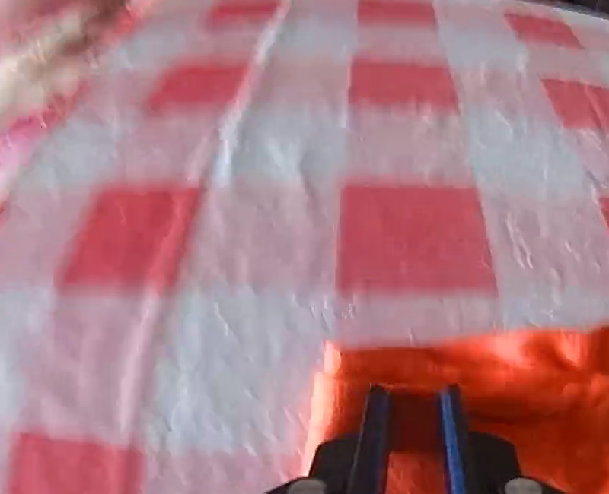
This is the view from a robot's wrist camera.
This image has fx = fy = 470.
Input: Depth to the spot at (592, 134), please.
A. 41.4cm B. 21.3cm C. 10.9cm D. 5.6cm
Output: B
Input: How far off is the spot at (173, 382) from the spot at (343, 229)?
A. 8.3cm B. 13.9cm C. 5.0cm
Output: A
Input: How far is the spot at (66, 302) from where the picture was taken?
A. 9.7cm B. 16.6cm
Output: B
Input: does the spot at (575, 270) sit closer to the lens than the spot at (58, 246) does
A. No B. Yes
Output: B
